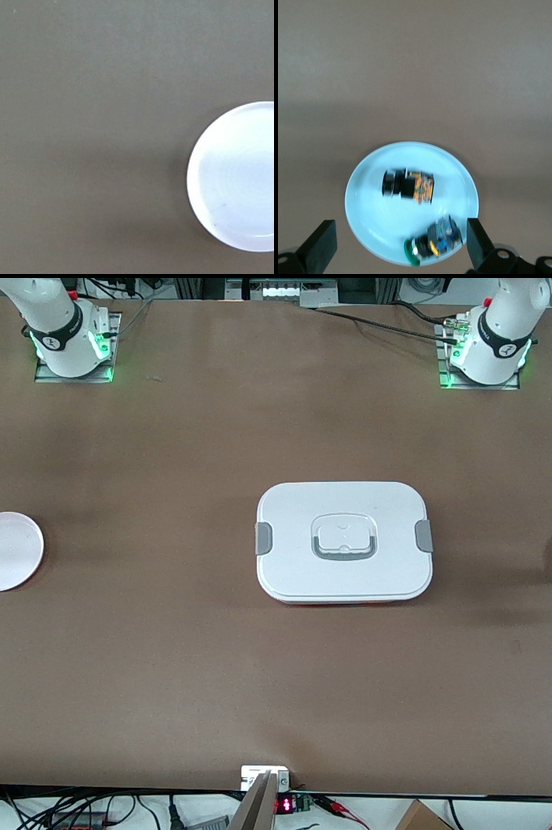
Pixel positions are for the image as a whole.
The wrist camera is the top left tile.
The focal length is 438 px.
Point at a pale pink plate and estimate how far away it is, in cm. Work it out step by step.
Location: (264, 176)
Endpoints: (264, 101), (264, 251)
Apparent span = 251 - 101 = 150 px
Real span ~ 18.6 cm
Distance from the camera = focal length * real span / apparent span = 438 * 18.6 / 150 = 54.3 cm
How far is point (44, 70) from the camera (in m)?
0.514
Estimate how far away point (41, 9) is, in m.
0.499
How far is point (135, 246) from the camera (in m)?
0.565
